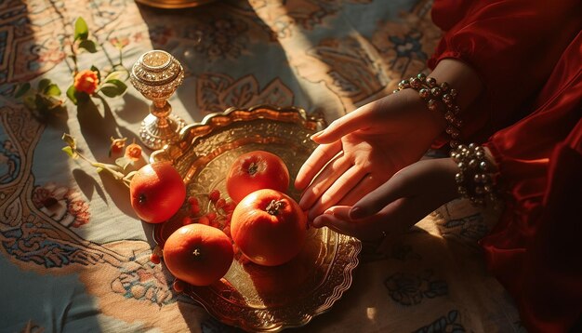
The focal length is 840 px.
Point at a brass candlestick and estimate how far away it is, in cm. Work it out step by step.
Location: (158, 91)
Endpoints: (155, 50), (160, 148)
Apparent size = √((160 - 155)² + (148 - 50)²) = 98 px
Actual size ≈ 9.9 cm
Depth = focal length · actual size / apparent size = 840 · 9.9 / 98 = 84.9 cm
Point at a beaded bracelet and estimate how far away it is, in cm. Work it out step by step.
Location: (432, 99)
Endpoints: (416, 76), (460, 134)
Apparent size = √((460 - 416)² + (134 - 76)²) = 73 px
Actual size ≈ 7.4 cm
Depth = focal length · actual size / apparent size = 840 · 7.4 / 73 = 85.2 cm
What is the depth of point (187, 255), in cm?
75.9
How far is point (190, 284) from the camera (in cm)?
78.5
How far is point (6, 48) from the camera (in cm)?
100.6
